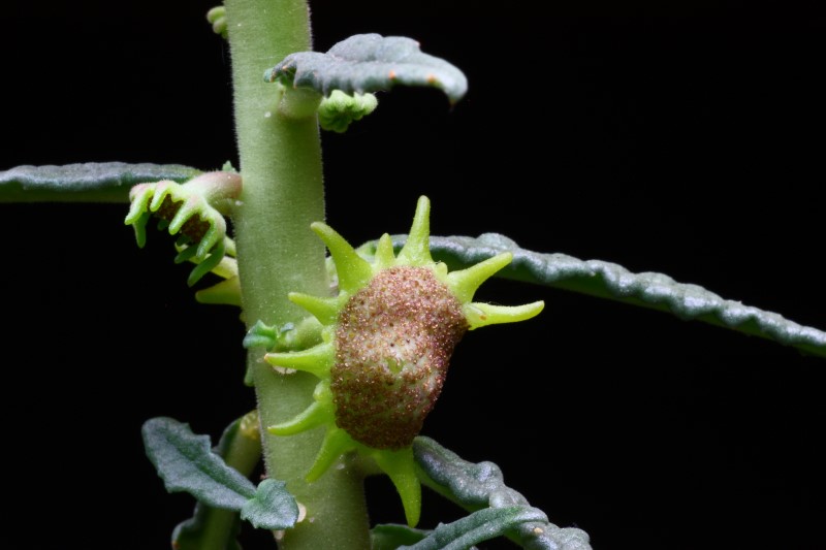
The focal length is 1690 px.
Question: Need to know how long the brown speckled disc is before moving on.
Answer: 1.6cm

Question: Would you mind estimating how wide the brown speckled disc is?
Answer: 1.0cm

